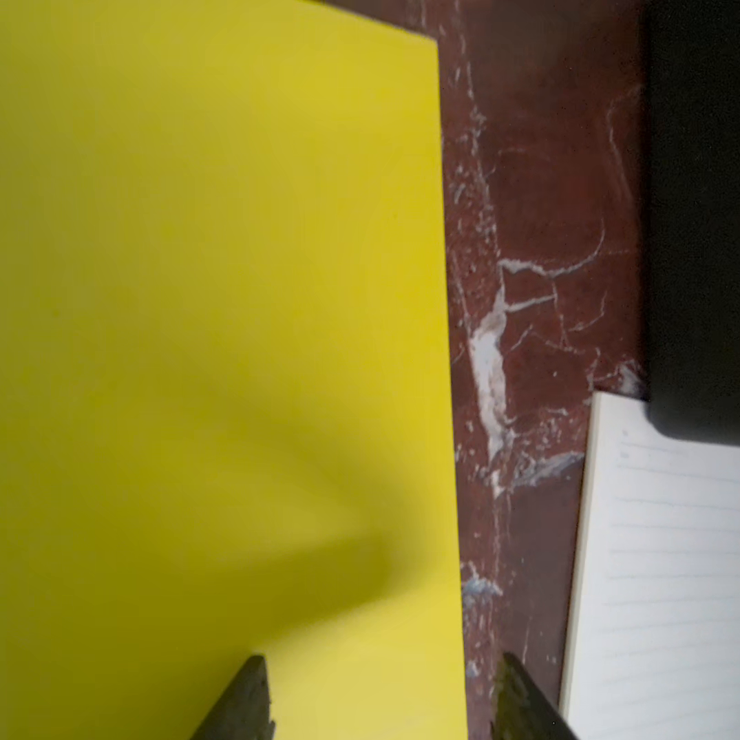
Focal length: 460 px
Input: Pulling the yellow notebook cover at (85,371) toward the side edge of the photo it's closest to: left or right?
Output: Left.
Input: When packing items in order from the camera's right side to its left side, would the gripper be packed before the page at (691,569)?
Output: No.
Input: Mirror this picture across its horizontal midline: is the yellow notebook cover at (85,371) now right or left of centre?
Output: Left.
